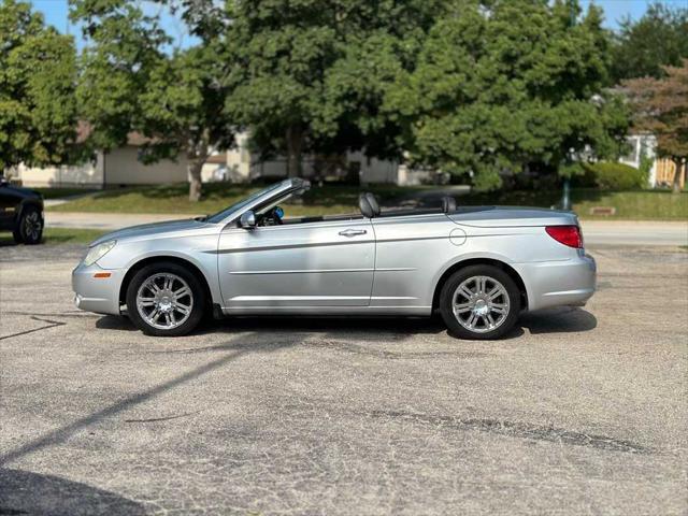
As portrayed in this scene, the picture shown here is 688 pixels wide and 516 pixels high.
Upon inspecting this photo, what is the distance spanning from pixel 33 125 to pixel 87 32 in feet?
15.2

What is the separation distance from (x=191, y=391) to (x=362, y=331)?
103 inches

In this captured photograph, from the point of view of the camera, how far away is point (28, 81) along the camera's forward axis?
118 ft

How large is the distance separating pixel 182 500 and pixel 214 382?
2.30m

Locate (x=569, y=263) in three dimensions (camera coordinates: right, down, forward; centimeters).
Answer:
(210, 6, 815)

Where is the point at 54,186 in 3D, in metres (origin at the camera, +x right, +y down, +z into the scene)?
(-17.84, -4.40, 53.72)

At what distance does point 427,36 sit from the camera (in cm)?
3409

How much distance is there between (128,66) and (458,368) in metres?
28.7

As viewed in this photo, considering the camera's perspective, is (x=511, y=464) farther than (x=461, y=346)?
No

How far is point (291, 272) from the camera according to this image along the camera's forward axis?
322 inches

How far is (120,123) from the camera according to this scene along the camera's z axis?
33844 mm

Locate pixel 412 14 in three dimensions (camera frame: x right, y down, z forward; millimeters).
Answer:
(2675, -9543, 34188)

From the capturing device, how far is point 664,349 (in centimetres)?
780

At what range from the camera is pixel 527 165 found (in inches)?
1480

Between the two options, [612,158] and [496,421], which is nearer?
[496,421]

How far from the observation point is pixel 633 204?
3306 cm

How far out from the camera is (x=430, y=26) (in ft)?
115

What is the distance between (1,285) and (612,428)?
9.19m

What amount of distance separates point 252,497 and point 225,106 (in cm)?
2943

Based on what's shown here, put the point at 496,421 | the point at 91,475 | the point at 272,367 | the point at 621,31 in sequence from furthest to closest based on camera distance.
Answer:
the point at 621,31 > the point at 272,367 > the point at 496,421 > the point at 91,475

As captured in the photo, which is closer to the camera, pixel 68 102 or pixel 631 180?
pixel 68 102

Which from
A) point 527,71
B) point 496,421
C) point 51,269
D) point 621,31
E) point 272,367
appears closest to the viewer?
point 496,421

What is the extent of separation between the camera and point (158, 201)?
1433 inches
